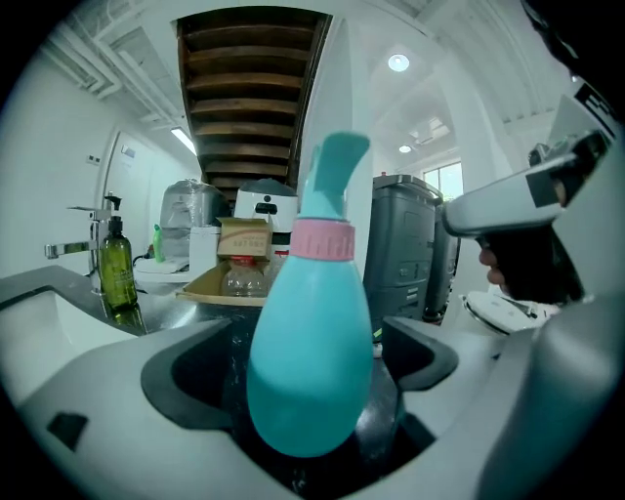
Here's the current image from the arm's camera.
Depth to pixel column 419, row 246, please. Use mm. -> It's about 727 millimetres away.
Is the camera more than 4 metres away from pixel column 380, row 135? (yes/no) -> Yes
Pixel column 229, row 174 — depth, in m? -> It's roughly 1.830 metres from the lens.
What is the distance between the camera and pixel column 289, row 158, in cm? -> Around 166.7 centimetres.
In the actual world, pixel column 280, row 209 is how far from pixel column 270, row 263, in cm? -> approx 45.3 centimetres
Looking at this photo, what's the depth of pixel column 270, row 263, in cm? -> Pixel column 270, row 263 sits about 87.7 centimetres away.
